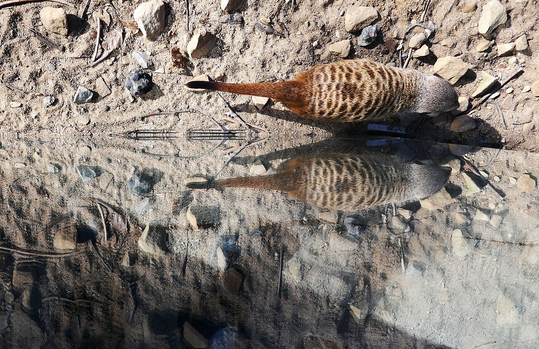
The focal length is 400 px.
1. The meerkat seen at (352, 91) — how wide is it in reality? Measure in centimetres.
8.4 cm.
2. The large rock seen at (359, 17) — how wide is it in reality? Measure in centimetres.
3.4 cm.
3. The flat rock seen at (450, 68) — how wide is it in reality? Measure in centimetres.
4.0 cm.
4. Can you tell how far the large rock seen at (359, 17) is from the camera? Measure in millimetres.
598 mm.
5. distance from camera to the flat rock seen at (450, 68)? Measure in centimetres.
61.9 cm.
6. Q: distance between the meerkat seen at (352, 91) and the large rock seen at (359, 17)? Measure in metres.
0.137 m.
